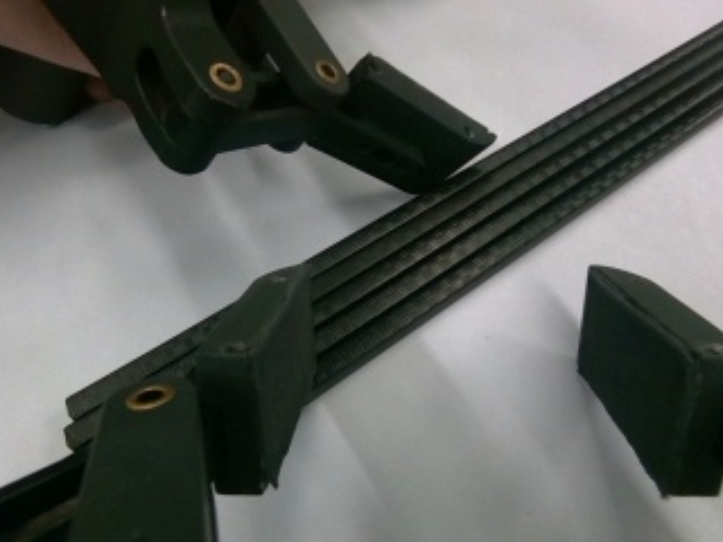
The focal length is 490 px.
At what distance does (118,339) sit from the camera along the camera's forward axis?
12.6cm

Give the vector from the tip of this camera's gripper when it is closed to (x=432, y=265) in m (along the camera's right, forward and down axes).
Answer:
(-0.003, 0.005, -0.008)

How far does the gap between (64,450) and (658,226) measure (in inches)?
5.47

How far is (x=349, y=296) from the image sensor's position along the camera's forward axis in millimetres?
115

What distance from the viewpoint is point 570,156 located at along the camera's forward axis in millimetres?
123

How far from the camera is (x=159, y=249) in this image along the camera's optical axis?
0.137 m

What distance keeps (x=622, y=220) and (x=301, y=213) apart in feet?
0.270

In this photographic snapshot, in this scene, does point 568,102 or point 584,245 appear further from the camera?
point 568,102

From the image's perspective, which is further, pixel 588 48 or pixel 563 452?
pixel 588 48

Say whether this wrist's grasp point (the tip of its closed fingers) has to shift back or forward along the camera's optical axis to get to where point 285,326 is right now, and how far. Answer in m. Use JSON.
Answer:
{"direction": "back", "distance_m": 0.033}

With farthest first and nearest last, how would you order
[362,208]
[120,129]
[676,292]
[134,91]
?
[120,129]
[362,208]
[676,292]
[134,91]

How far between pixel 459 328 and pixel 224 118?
0.216 feet

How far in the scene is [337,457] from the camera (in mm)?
102

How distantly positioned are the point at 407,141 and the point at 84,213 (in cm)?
9.9

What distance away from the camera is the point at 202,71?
0.073m

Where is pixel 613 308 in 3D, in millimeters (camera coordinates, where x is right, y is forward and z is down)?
(41, 76, 6)

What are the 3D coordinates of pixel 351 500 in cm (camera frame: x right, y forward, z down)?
(-0.2, 9.8, 4.6)

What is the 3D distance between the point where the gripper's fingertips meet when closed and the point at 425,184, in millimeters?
29

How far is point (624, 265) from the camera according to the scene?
0.110 metres

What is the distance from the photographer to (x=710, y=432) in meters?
0.058

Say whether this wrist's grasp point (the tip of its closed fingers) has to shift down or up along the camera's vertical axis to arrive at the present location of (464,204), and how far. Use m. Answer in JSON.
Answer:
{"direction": "up", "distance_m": 0.023}

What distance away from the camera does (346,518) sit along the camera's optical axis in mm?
97

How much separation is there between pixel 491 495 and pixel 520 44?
5.20 inches

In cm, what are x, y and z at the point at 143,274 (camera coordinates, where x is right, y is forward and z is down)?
(-5.7, 13.4, 0.1)

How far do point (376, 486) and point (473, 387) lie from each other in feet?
0.093

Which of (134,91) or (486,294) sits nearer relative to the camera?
(134,91)

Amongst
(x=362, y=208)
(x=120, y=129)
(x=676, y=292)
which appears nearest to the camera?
(x=676, y=292)
